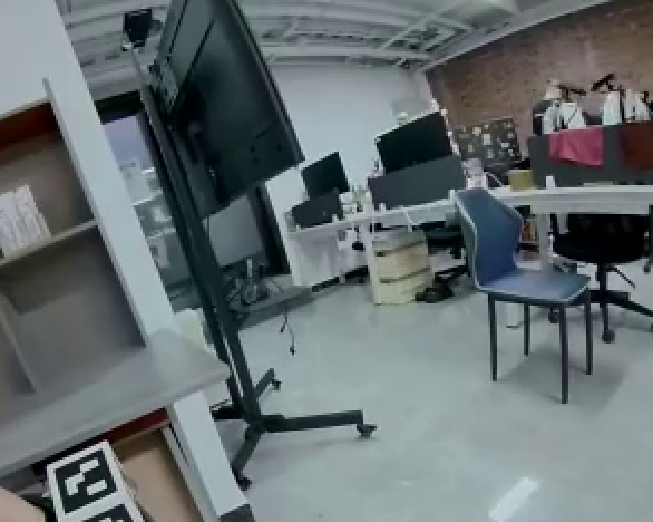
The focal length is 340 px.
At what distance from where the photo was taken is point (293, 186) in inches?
156.72

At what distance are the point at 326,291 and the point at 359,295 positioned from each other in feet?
2.024

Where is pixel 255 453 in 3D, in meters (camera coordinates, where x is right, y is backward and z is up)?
(-0.258, -1.250, -0.803)

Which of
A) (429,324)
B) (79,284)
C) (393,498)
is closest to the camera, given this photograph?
(79,284)

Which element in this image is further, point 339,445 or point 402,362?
point 402,362

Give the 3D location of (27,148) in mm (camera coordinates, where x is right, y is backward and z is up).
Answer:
(-626, -588, 318)

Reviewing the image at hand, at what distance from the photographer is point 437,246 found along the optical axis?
319.4 cm

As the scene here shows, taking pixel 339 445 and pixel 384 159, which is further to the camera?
pixel 384 159

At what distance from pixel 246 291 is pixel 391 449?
829 millimetres

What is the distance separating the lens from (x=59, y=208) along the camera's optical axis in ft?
2.035

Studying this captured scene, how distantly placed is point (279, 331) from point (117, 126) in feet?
8.757

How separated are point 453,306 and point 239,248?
87.04 inches

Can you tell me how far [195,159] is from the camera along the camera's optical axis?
1.224 meters

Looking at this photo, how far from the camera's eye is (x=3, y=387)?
0.488 meters

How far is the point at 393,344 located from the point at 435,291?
38.35 inches

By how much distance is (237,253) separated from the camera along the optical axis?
3.719m

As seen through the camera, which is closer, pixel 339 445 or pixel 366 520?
pixel 366 520

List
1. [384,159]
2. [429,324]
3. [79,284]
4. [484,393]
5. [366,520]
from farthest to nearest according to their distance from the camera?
[384,159]
[429,324]
[484,393]
[366,520]
[79,284]

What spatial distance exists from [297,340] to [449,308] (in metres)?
1.186

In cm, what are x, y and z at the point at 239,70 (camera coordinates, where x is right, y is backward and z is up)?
(-18.7, -87.4, 50.7)

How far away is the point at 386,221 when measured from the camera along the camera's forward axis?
9.231ft

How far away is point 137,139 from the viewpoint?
3214mm

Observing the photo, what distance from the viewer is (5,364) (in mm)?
502
